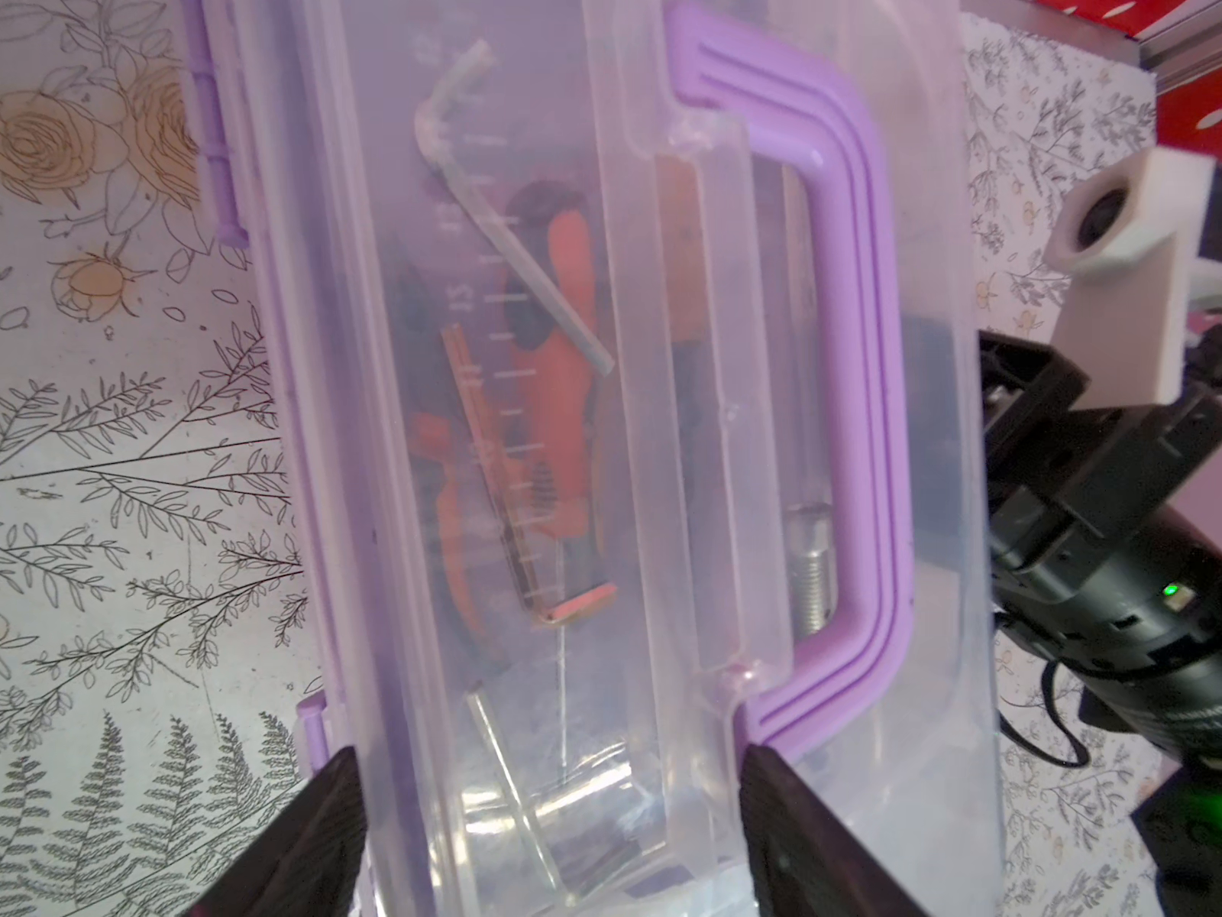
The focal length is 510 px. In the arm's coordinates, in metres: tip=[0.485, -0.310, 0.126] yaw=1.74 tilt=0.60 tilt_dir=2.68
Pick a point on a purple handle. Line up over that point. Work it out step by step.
Purple handle: pixel (744, 74)
Going straight down, the gripper lands at: (443, 623)
Offset right in the image: about 0.029 m
Offset up in the image: about 0.117 m
Image right, in the arm's axes = (cos(yaw), sin(yaw)) = (cos(1.74), sin(1.74)) = (-0.168, 0.986)
Image up, in the arm's axes = (-sin(yaw), cos(yaw)) = (-0.986, -0.168)
Move = offset right * image right + offset up * image up = 0.029 * (-0.168, 0.986) + 0.117 * (-0.986, -0.168) = (-0.120, 0.009) m
Target = tip + move = (0.485, -0.310) + (-0.120, 0.009) = (0.365, -0.301) m
Distance to move = sqrt((-0.120)^2 + 0.009^2) = 0.120 m
Lined up to begin with (within 0.02 m)? 0.120 >= 0.02, so no
